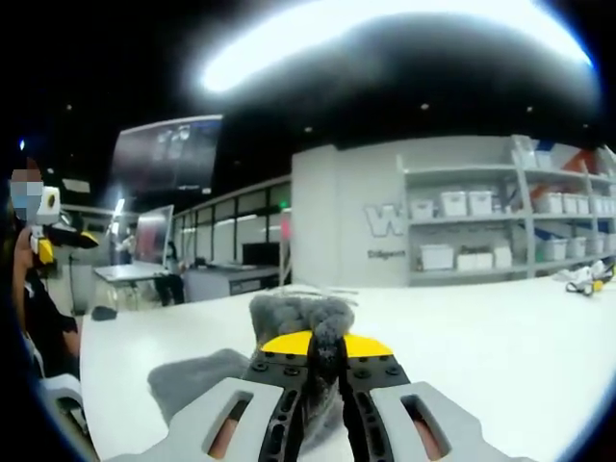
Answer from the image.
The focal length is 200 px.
The camera's distance to the spot at pixel (222, 215) is greater than its distance to the spot at pixel (291, 224) by 6 ft.
The camera's distance to the spot at pixel (280, 94) is greater than its distance to the spot at pixel (206, 190) by 5 ft.
The camera's distance to the spot at pixel (259, 118) is greater than its distance to the spot at pixel (155, 174) by 6 ft.
The distance from the camera to the spot at pixel (276, 286) is 10 ft.
The actual distance between the spot at pixel (222, 215) and the spot at pixel (155, 174) is close to 15 ft.
